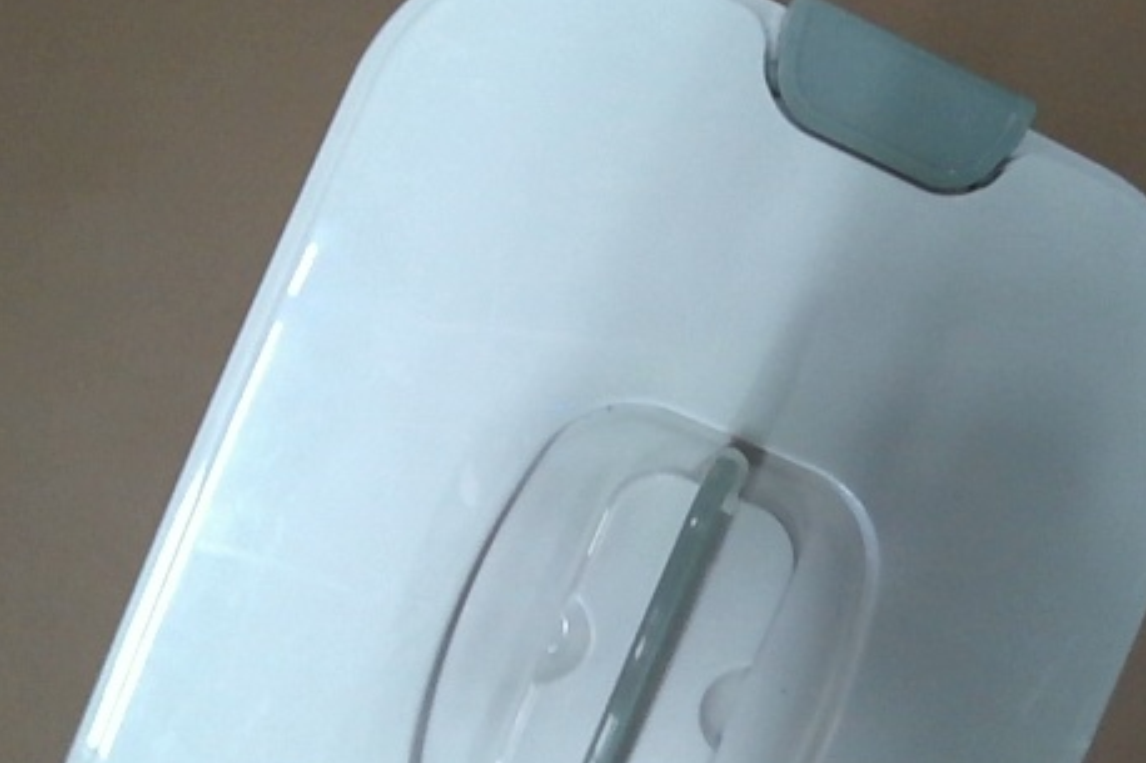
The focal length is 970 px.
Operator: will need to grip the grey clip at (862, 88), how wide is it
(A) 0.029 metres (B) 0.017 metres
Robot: (A) 0.029 metres
